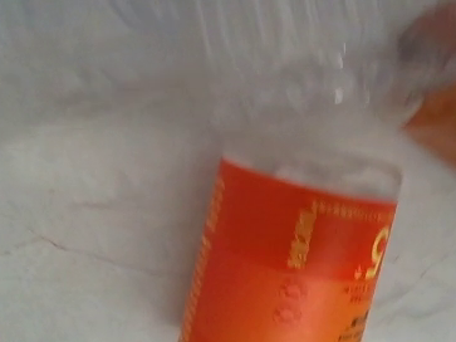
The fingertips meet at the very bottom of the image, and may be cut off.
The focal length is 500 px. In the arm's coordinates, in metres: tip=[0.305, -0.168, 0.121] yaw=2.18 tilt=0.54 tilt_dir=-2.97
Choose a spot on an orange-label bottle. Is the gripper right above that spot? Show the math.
Orange-label bottle: at (285, 331)
Where the gripper would land: (191, 271)
Gap right in the image ≈ 0.022 m
Gap up in the image ≈ -0.013 m
Image right, in the arm's axes = (cos(yaw), sin(yaw)) = (cos(2.18), sin(2.18)) = (-0.572, 0.820)
Image up, in the arm's axes = (-sin(yaw), cos(yaw)) = (-0.820, -0.572)
Move = gap right · image right + gap up · image up = 0.022 · (-0.572, 0.820) + (-0.013) · (-0.820, -0.572) = (-0.002, 0.025) m
Goal = tip + move = (0.305, -0.168) + (-0.002, 0.025) = (0.303, -0.143) m
Distance to move = √((-0.002)² + 0.025²) = 0.025 m
Lined up (within 0.02 m)? 0.025 ≥ 0.02, so no
